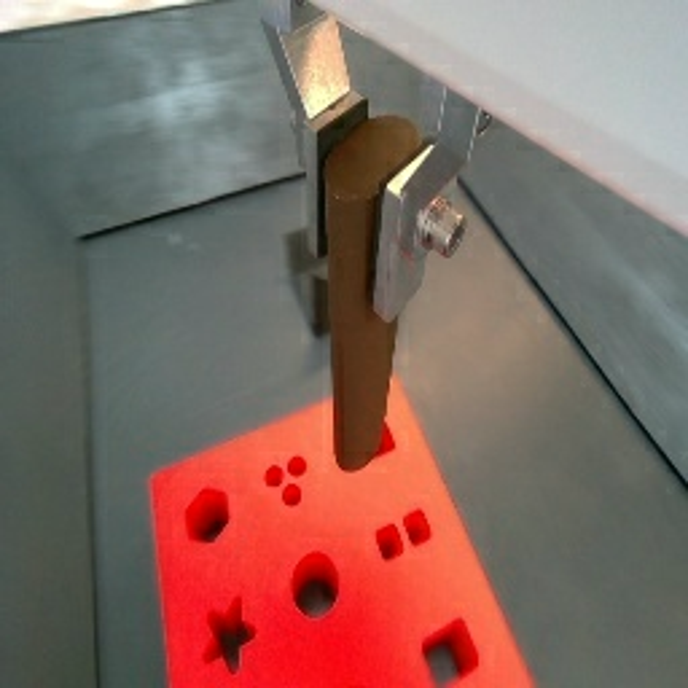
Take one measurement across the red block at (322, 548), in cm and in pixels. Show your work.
Real size ≈ 23.7 cm
Edge pixels: (160, 564), (465, 534)
Apparent size = √((465 - 160)² + (564 - 534)²) = 306 px
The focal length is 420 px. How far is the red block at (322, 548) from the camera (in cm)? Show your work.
Depth = focal length · real size / apparent size = 420 · 23.7 / 306 = 32.5 cm
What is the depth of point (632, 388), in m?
0.452
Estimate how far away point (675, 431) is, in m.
0.422
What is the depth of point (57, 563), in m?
0.337
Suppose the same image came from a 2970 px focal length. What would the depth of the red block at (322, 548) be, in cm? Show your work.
Depth = focal length · real size / apparent size = 2970 · 23.7 / 306 = 230.0 cm
